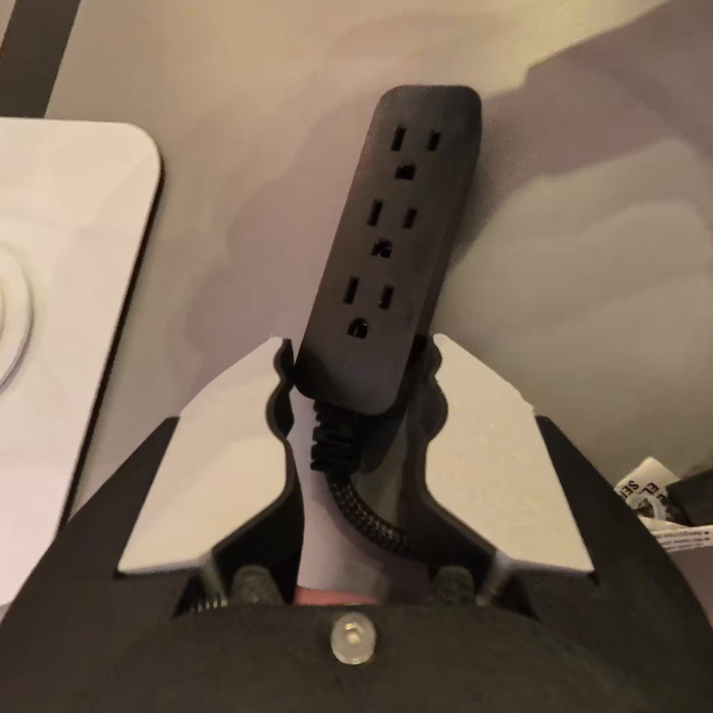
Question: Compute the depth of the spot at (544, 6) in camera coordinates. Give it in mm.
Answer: Measured from the camera, the spot at (544, 6) is 166mm away.

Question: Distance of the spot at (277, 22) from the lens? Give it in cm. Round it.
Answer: In camera coordinates, the spot at (277, 22) has a depth of 19cm.

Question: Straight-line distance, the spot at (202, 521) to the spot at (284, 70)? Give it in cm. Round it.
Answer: Going straight from the spot at (202, 521) to the spot at (284, 70) covers 20cm.

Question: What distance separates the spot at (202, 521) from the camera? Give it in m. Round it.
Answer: Relative to the camera, the spot at (202, 521) sits at a depth of 0.07m.

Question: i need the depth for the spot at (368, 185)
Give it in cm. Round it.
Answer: The spot at (368, 185) lies at roughly 14cm from the camera.

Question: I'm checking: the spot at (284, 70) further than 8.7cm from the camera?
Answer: Yes.

